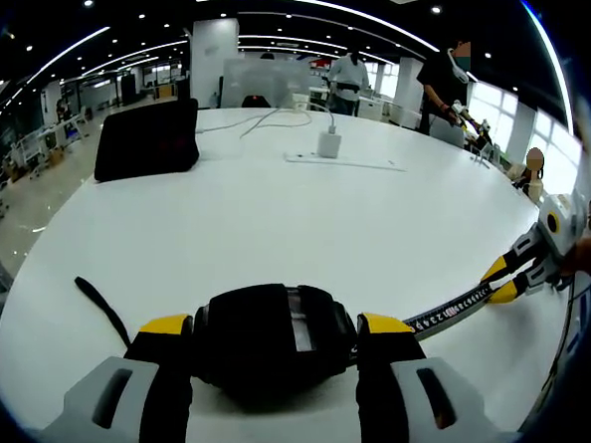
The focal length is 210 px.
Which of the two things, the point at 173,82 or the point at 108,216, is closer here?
the point at 108,216

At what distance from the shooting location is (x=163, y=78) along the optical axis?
3.592 metres

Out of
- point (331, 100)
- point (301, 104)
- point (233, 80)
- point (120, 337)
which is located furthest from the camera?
point (331, 100)

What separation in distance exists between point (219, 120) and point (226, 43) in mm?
4554

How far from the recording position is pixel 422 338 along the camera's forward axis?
15.3cm

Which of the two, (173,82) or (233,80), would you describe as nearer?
(233,80)

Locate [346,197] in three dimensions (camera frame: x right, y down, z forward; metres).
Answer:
(0.083, -0.038, 0.332)

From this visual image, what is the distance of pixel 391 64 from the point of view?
4609 millimetres

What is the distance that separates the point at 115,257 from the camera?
0.187 metres

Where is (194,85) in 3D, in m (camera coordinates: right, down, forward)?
(-2.163, -3.012, 3.525)

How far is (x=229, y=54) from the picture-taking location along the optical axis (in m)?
3.403

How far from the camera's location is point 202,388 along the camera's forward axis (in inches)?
4.21

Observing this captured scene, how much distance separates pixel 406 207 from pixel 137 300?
40.8cm

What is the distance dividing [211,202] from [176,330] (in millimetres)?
230

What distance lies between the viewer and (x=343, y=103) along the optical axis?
262.3cm

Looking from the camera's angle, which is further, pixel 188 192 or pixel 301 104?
pixel 301 104

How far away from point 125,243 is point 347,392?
0.294m

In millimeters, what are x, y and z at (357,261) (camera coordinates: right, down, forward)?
(71, 45, 229)

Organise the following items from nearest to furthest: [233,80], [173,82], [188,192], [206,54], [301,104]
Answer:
[188,192] → [301,104] → [233,80] → [206,54] → [173,82]

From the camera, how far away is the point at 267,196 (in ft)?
1.014

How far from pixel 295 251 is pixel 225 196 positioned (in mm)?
143

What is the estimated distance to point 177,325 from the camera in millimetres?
83

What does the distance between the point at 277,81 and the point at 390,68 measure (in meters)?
6.256
